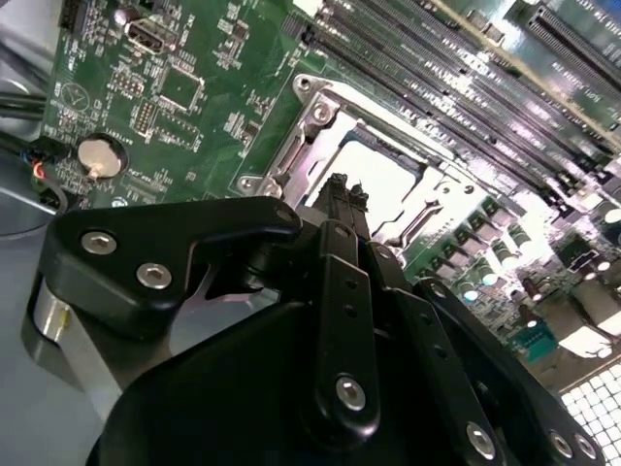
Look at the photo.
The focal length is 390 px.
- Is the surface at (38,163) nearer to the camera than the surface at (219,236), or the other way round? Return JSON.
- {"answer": "surface at (219,236)"}
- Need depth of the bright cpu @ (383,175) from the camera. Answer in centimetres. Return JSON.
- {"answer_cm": 17.7}
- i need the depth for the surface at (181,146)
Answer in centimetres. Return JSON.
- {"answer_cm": 18.2}
